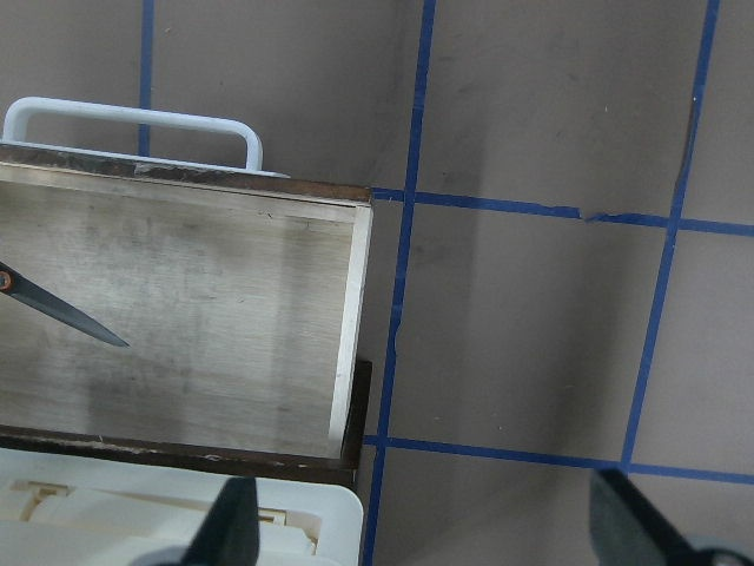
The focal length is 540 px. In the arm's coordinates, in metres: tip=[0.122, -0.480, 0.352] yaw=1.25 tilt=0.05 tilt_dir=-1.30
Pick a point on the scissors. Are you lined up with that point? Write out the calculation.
Scissors: pixel (14, 283)
Spot straight below the gripper: (410, 298)
Offset right in the picture ~ -0.219 m
Offset up in the picture ~ 0.045 m
Picture right, in the arm's axes = (cos(yaw), sin(yaw)) = (cos(1.25), sin(1.25)) = (0.315, 0.949)
Picture up, in the arm's axes = (-sin(yaw), cos(yaw)) = (-0.949, 0.315)
Move = offset right * picture right + offset up * picture up = -0.219 * (0.315, 0.949) + 0.045 * (-0.949, 0.315) = (-0.112, -0.194) m
New position = tip + move = (0.122, -0.480) + (-0.112, -0.194) = (0.010, -0.674) m
Length of the move = sqrt((-0.112)**2 + (-0.194)**2) = 0.224 m
Lined up (within 0.02 m)? 0.224 >= 0.02, so no
